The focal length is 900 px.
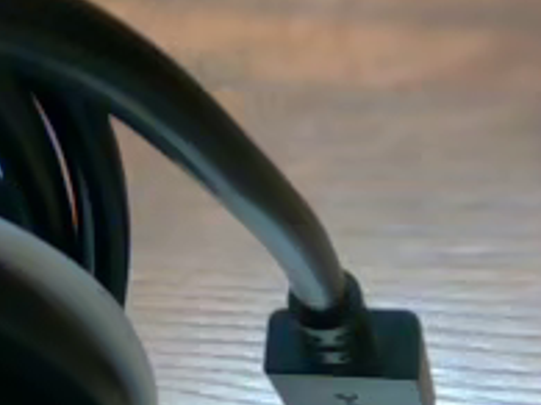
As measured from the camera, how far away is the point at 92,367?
0.08 metres

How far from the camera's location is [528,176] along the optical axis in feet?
0.70

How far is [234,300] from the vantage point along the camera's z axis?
23.7 centimetres

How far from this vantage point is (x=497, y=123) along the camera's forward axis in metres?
0.22

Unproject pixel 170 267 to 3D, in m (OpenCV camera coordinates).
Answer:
(-0.027, 0.018, 0.244)

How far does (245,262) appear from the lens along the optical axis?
0.23m

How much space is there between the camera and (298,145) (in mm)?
232

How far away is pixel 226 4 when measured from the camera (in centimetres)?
23.7

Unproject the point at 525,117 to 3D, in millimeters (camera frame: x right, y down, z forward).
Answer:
(53, -18, 215)

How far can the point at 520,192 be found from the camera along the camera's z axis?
0.21 metres

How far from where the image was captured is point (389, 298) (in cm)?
22.4
